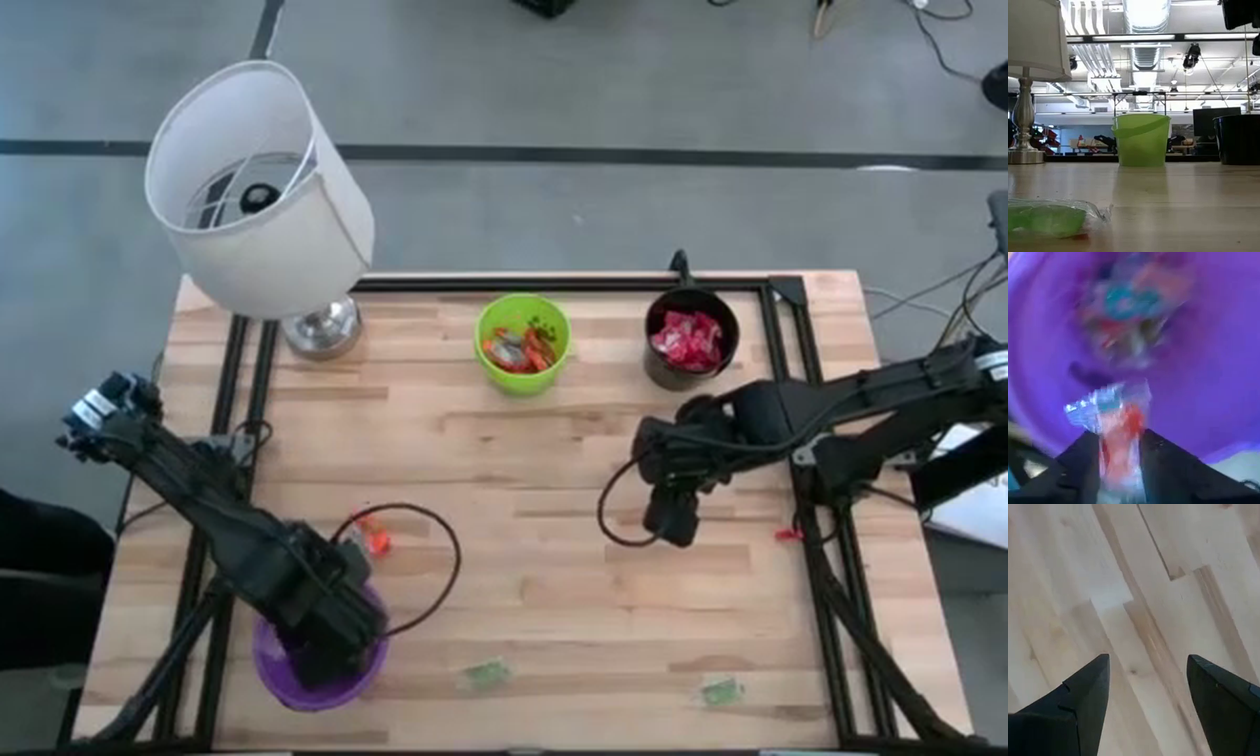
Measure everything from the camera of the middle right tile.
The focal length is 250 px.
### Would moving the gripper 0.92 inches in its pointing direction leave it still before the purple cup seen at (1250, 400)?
Yes

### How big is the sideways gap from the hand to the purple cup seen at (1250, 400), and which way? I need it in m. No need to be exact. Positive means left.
-0.09

